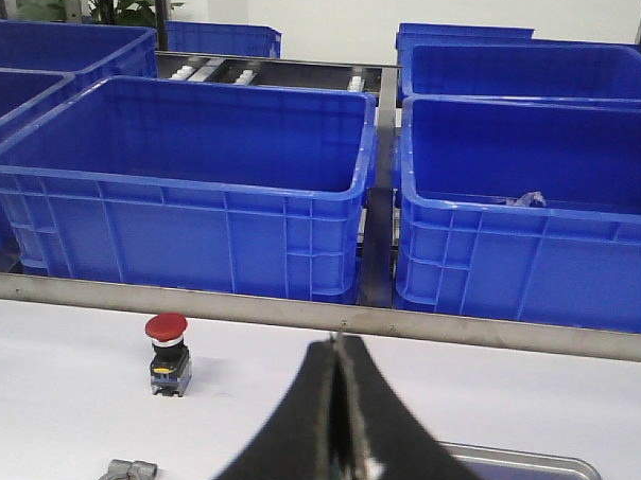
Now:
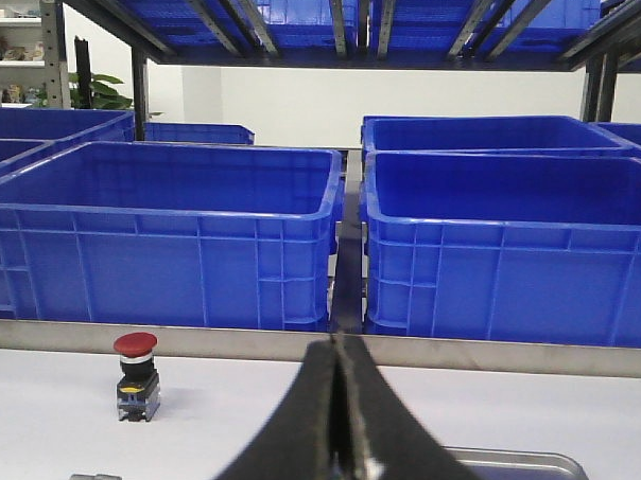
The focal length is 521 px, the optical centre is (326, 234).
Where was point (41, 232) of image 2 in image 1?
[68, 197]
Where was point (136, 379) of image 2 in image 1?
[168, 360]
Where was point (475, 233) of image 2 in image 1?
[516, 220]
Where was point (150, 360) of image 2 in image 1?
[181, 342]
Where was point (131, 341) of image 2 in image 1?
[162, 326]
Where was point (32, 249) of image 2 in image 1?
[59, 212]
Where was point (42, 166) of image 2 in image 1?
[65, 111]
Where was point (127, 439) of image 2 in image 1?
[161, 416]
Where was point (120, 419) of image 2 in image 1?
[154, 392]
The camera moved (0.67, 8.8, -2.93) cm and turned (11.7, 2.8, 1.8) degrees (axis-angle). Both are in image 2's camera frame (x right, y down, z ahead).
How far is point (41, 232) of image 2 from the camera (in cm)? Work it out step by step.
Same point in image 1: (68, 197)
Lens distortion: small
With the camera's turn undone = (68, 197) rotated by (-11.7, -2.8, -1.8) degrees = (34, 313)
Parallax in y = 313 - 232 = 81 px
Pixels from centre = 313 - 234 = 79 px
Depth = (focal length · move down - pixels from centre · move ahead) / parallax = (521 · 8.8 - 79 · (-2.93)) / 81 = (4584.8 - (-231.47)) / 81 = 4816.27 / 81 = 59.5 cm
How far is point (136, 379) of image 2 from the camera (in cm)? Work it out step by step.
Same point in image 1: (168, 360)
Lens distortion: small
With the camera's turn undone = (168, 360) rotated by (-11.7, -2.8, -1.8) degrees = (132, 490)
Parallax in y = 490 - 379 = 111 px
Pixels from centre = 490 - 234 = 256 px
Depth = (focal length · move down - pixels from centre · move ahead) / parallax = (521 · 8.8 - 256 · (-2.93)) / 111 = (4584.8 - (-750.08)) / 111 = 5334.88 / 111 = 48.1 cm
